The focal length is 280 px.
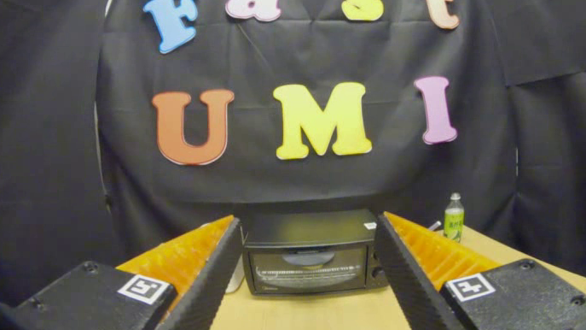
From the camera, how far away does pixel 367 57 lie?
99.2 cm

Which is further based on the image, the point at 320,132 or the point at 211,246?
the point at 320,132

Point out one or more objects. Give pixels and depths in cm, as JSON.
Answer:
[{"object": "green label", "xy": [451, 220], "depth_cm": 72.6}, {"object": "black toaster oven", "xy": [310, 253], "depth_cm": 56.7}]

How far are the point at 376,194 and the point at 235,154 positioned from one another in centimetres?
54.1

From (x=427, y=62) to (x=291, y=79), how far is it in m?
0.599

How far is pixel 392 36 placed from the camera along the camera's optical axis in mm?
985

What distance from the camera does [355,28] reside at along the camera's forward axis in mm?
971

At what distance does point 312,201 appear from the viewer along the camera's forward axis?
38.76 inches

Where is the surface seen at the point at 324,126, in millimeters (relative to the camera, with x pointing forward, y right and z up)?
(992, 115, 158)

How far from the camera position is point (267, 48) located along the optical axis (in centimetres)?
95.8

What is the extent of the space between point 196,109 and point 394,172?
0.784m

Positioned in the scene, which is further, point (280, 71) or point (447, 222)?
point (280, 71)

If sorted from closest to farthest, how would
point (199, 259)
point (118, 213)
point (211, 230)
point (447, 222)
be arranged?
point (199, 259)
point (211, 230)
point (447, 222)
point (118, 213)

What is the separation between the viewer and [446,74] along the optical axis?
38.67 inches

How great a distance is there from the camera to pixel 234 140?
0.963 meters

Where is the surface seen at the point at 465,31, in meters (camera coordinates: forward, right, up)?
(0.967, 0.831, 0.690)

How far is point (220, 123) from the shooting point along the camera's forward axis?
955 mm

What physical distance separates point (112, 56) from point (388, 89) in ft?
3.767
